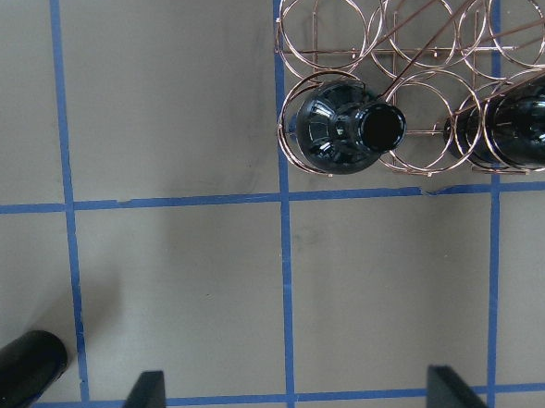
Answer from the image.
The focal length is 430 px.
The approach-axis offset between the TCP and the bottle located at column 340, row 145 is 14.5 centimetres.
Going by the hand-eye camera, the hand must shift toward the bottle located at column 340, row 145 up.
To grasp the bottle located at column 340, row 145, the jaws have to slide right.
